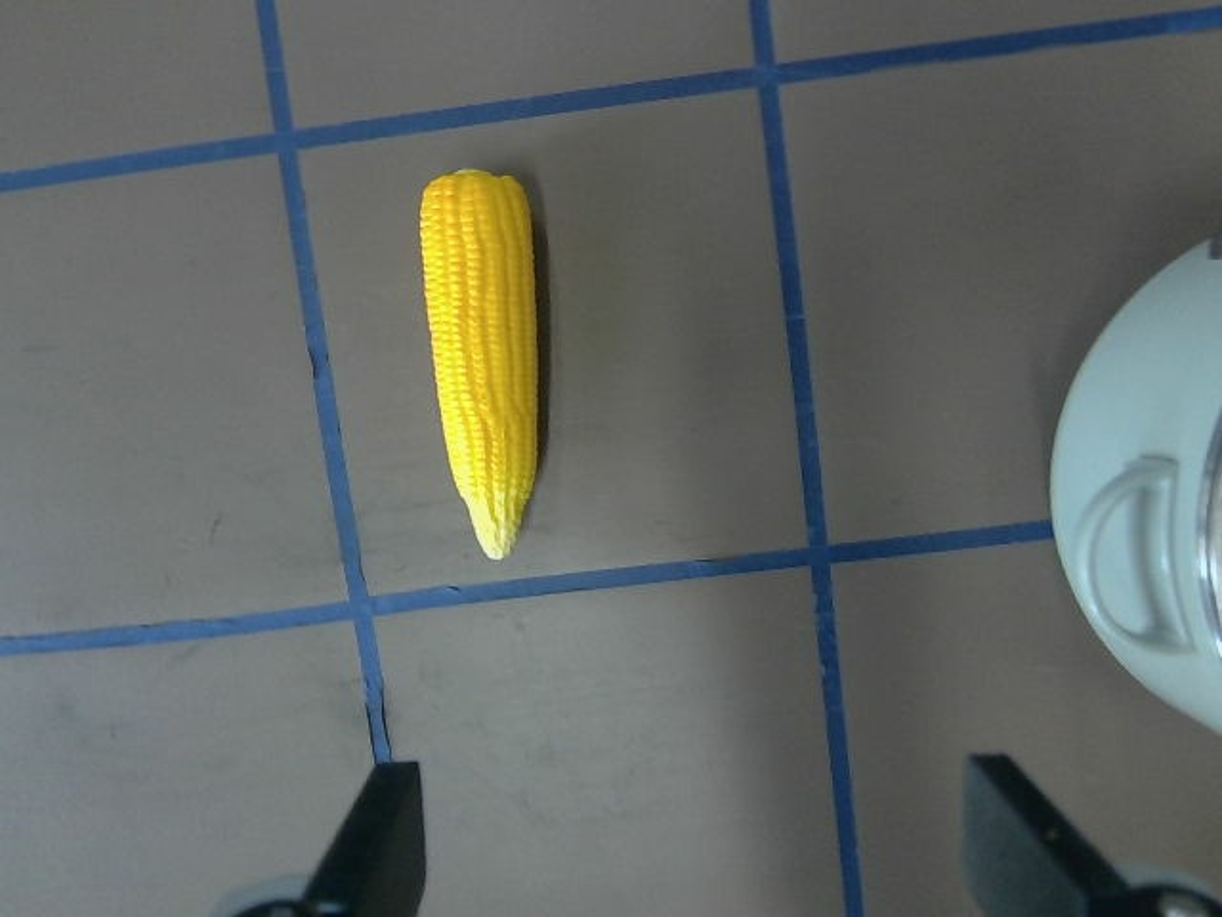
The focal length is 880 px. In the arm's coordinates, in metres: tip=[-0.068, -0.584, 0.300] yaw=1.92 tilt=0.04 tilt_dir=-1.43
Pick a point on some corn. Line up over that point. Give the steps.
Corn: at (478, 253)
Where the gripper would land: (665, 518)
Offset right in the image ≈ -0.084 m
Offset up in the image ≈ 0.129 m
Image right, in the arm's axes = (cos(yaw), sin(yaw)) = (cos(1.92), sin(1.92)) = (-0.342, 0.940)
Image up, in the arm's axes = (-sin(yaw), cos(yaw)) = (-0.940, -0.342)
Move = offset right × image right + offset up × image up = -0.084 × (-0.342, 0.940) + 0.129 × (-0.940, -0.342) = (-0.093, -0.123) m
New position = tip + move = (-0.068, -0.584) + (-0.093, -0.123) = (-0.161, -0.707) m
Distance to move = √((-0.093)² + (-0.123)²) = 0.154 m
Lined up before the move (within 0.02 m)? 0.154 ≥ 0.02, so no
